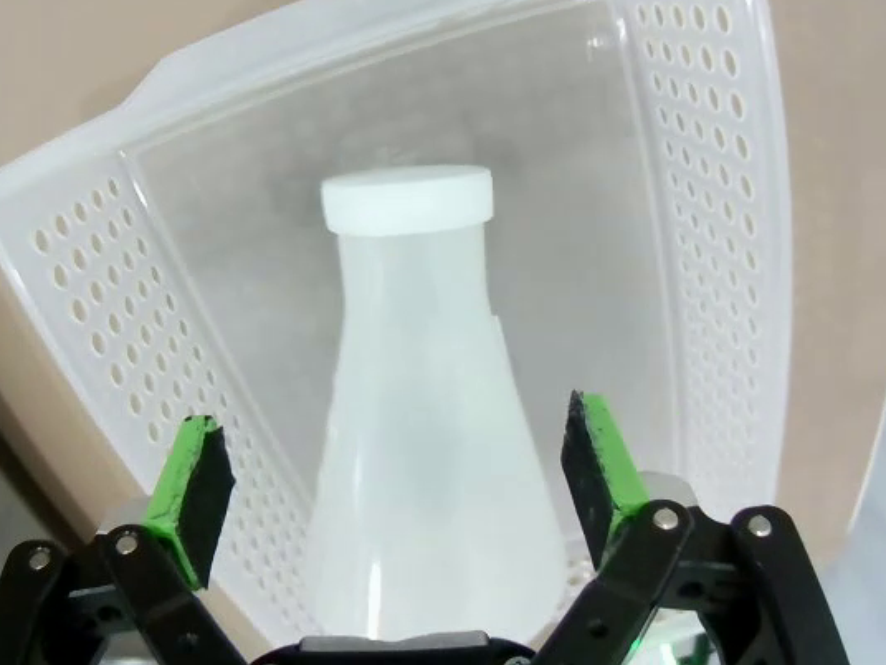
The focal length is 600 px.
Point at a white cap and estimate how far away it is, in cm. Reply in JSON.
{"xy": [420, 199], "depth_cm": 16.1}
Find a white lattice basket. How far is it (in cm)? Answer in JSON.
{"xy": [607, 75], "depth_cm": 19.6}
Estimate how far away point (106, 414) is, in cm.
16.7
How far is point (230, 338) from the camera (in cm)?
23.8
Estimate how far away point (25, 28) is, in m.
0.182
